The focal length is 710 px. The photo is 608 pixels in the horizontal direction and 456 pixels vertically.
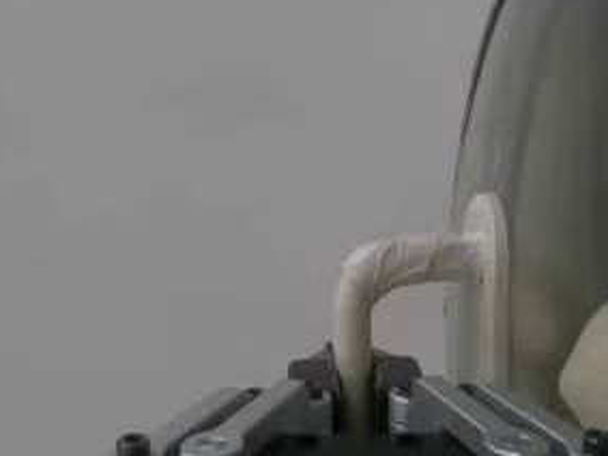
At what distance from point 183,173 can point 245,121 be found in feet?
0.204

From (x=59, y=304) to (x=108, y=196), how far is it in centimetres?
8.8

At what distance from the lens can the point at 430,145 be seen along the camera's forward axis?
22.31 inches

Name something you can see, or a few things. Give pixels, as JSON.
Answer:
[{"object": "cover", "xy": [563, 209]}]

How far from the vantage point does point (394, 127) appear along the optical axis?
0.562 m

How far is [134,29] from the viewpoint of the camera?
0.537 meters

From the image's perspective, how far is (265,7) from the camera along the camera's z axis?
54.7cm

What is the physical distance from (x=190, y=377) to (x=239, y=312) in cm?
6.1

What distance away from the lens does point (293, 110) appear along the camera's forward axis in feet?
1.809

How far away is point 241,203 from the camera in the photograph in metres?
0.548

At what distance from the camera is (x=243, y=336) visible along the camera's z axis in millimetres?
549

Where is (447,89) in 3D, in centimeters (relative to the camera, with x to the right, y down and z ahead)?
(11.6, -11.2, 56.8)

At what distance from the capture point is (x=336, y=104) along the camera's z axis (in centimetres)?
55.6

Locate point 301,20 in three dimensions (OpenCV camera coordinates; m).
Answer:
(-0.002, -0.163, 0.551)

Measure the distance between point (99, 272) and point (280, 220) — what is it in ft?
0.466
